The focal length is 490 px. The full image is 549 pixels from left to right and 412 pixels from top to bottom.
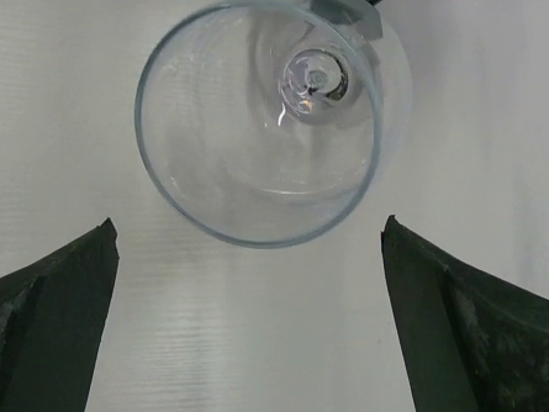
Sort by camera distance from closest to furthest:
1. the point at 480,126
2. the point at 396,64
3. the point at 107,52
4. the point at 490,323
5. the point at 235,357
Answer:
the point at 490,323 < the point at 107,52 < the point at 235,357 < the point at 396,64 < the point at 480,126

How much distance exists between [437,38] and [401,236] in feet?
1.024

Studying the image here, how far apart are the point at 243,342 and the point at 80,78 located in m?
0.207

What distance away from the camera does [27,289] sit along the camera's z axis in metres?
0.097

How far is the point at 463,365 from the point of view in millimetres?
91

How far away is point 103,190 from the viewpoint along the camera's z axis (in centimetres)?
31.1

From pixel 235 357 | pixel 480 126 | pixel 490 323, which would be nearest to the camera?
pixel 490 323

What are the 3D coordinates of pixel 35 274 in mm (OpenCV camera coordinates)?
(-52, 15, 106)

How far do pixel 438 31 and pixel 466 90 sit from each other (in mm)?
54

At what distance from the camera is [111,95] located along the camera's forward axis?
313mm

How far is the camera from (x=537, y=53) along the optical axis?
1.385 feet

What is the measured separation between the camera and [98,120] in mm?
311

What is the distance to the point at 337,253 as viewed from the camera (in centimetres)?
36.0

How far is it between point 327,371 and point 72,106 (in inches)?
9.99

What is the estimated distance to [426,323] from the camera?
0.111m

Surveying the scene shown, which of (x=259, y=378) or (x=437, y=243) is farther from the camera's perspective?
(x=437, y=243)

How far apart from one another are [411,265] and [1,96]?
27.9 centimetres

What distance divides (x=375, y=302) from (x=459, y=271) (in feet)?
0.898

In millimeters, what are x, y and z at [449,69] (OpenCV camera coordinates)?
(145, -113, 394)

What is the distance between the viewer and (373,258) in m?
0.369

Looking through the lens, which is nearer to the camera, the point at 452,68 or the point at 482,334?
the point at 482,334

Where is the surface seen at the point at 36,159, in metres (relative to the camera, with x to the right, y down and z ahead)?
(-0.149, -0.029, 0.299)

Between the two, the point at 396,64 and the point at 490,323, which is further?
the point at 396,64
